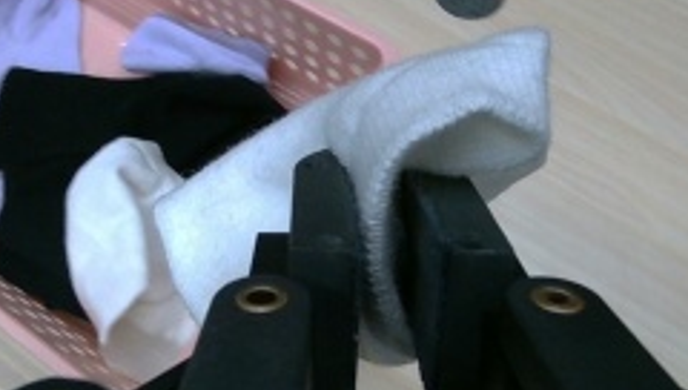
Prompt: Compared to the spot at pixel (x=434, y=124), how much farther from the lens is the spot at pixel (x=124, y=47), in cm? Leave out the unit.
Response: 29.1

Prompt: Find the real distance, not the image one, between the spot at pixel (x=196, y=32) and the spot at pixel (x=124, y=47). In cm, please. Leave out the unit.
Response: 4.7

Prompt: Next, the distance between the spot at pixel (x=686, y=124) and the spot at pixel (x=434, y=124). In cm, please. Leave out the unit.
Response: 35.7

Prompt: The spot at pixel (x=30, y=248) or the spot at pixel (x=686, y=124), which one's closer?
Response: spot at pixel (x=30, y=248)

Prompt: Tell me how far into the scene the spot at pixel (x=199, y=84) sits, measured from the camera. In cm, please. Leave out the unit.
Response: 35.8

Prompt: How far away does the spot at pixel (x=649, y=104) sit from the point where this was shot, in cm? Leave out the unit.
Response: 39.1

